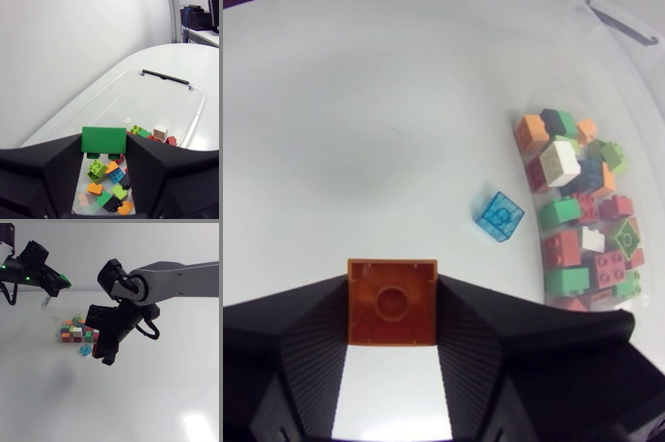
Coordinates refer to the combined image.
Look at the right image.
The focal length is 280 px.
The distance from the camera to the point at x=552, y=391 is 3.8 cm.
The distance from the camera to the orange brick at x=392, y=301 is 9.5 cm.
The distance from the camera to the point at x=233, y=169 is 21.6 cm.
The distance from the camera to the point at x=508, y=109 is 31.1 cm.
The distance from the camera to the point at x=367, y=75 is 28.0 cm.
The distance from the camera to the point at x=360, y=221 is 23.6 cm.
